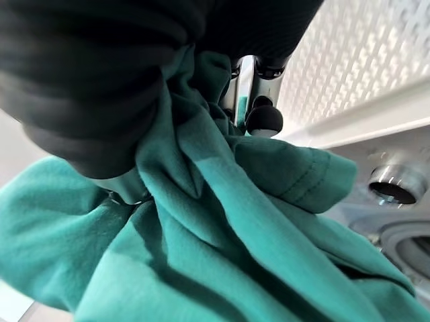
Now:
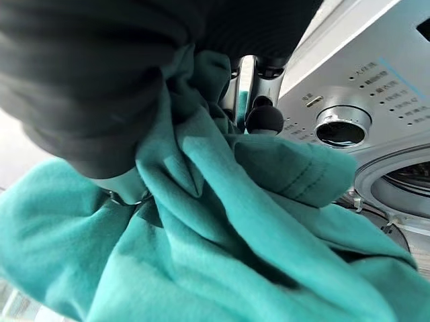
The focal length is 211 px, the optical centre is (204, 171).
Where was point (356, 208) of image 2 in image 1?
hidden
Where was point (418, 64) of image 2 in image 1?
out of view
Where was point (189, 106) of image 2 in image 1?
on the gripper
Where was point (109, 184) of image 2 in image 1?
on the gripper
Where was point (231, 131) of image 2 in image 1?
on the gripper
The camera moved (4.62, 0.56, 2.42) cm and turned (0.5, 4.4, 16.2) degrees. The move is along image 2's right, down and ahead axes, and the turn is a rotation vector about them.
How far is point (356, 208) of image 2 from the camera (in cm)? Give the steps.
Same point in image 1: hidden, so can't triangulate
Estimated depth ≈ 44.0 cm
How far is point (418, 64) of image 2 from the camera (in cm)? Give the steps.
Same point in image 1: out of view, so can't triangulate
Estimated depth ≈ 17.3 cm
